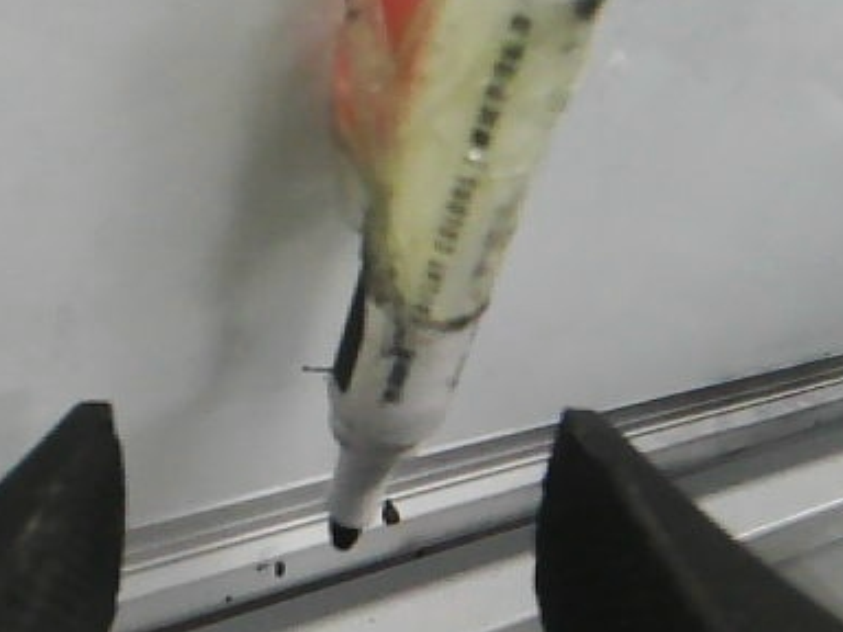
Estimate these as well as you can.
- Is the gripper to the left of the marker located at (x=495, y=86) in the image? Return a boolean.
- true
